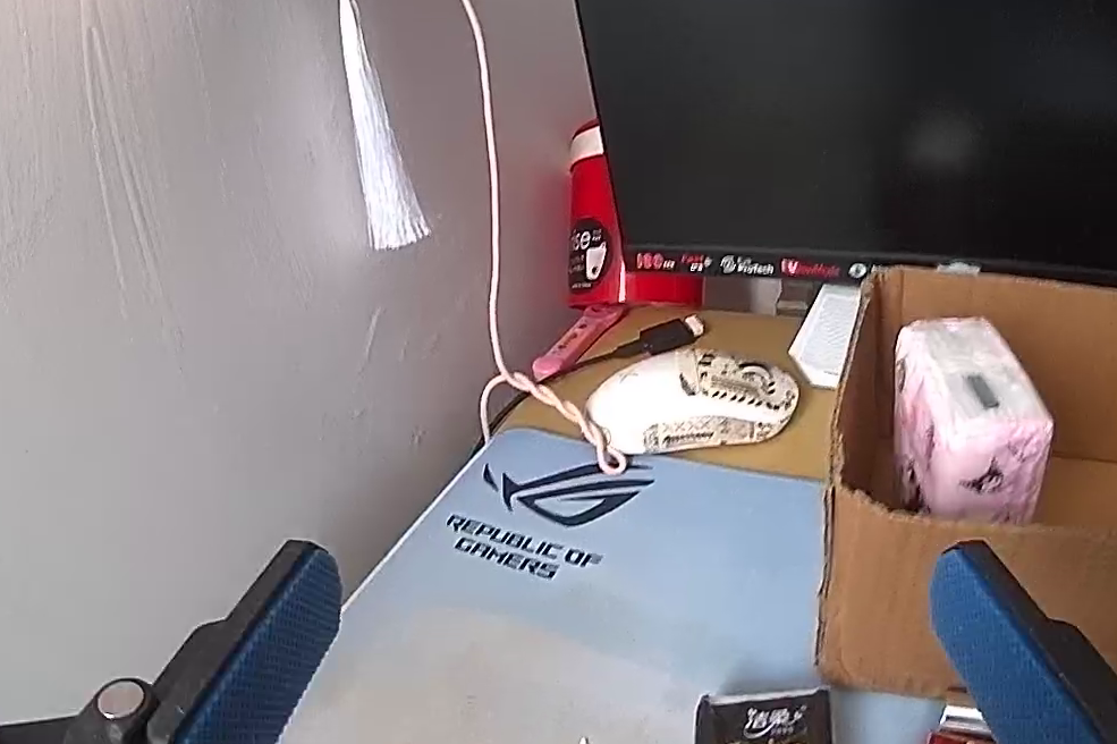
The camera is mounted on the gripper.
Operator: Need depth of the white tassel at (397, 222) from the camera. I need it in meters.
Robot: 0.334
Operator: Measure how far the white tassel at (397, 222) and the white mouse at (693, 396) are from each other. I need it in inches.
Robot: 7.0
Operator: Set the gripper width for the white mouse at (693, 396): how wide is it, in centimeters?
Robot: 5.5
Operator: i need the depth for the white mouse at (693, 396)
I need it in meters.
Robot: 0.367
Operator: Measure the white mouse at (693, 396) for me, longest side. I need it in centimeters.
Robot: 11.9
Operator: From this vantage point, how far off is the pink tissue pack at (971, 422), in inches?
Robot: 7.7
